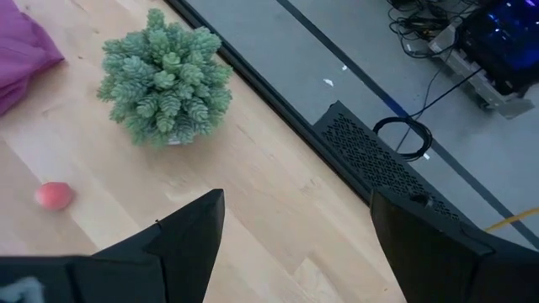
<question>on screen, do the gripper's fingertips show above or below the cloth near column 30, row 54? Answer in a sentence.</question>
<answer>In the image, the gripper's fingertips are below the cloth near column 30, row 54.</answer>
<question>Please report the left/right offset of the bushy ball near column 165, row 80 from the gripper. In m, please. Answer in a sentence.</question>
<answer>The side offset from the fingertips to the bushy ball near column 165, row 80 works out to 0.119 metres left.</answer>
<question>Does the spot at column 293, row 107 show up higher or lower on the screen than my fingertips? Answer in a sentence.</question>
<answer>The spot at column 293, row 107 is higher in the camera image.</answer>
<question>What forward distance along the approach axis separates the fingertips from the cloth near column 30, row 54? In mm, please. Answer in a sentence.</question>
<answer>Looking down the gripper's axis, the fingertips are behind the cloth near column 30, row 54 by 282 millimetres.</answer>
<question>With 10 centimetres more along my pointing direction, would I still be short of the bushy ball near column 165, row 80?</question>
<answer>yep</answer>
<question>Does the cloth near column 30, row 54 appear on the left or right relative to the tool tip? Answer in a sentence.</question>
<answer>The cloth near column 30, row 54 lies to the gripper's left.</answer>
